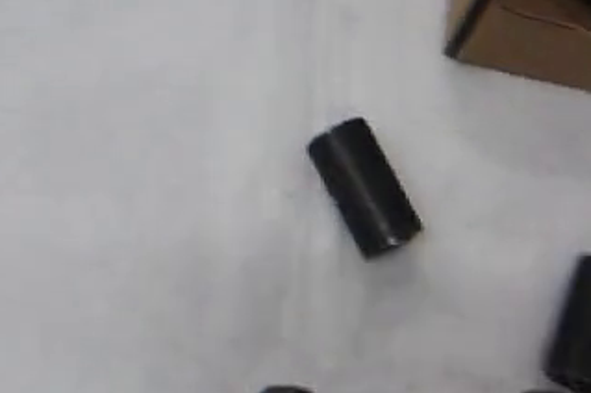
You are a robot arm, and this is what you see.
What's the minimum gripper opening that fits around the loose sleeve? (in m) Just the number.

0.018

What's your best estimate of how long the loose sleeve is? (in m) Just the number.

0.036

What's the distance to the loose sleeve from the camera position? (in m) Just the number.

0.236

